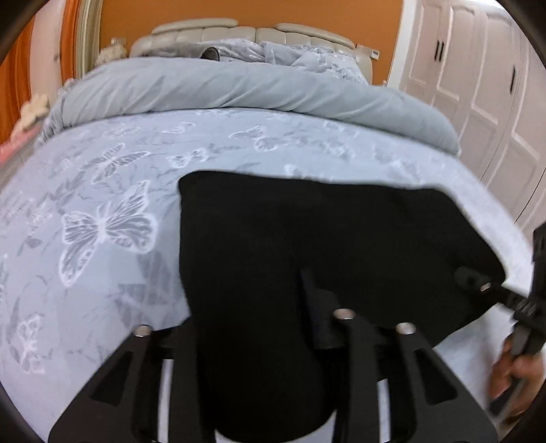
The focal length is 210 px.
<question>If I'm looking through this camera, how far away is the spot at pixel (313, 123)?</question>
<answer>52.2 cm or so.</answer>
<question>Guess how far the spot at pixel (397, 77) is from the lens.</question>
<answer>150.0 cm or so.</answer>
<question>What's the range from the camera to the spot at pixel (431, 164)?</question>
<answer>Close to 49.8 cm.</answer>
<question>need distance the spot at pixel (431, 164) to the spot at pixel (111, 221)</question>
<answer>~77.6 cm</answer>
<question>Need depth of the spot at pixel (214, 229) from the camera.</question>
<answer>It's roughly 14.3 cm from the lens.</answer>
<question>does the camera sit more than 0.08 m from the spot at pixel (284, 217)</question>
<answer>Yes.</answer>
